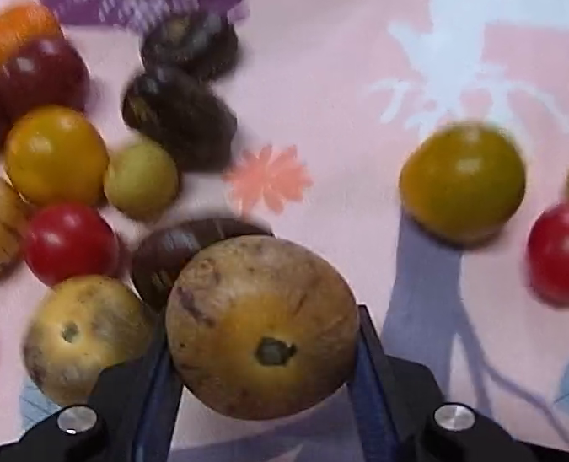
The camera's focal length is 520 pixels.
is the point at (515,29) further away than 40 centimeters from cam no
is the point at (418,357) further away than 20 centimeters from cam no
is the point at (330,289) further away than 5.1 centimeters from cam yes
is the point at (346,236) further away than 9 centimeters from cam yes
is the point at (281,409) further away than 20 centimeters from cam no
is the point at (288,169) further away than 30 centimeters from cam no
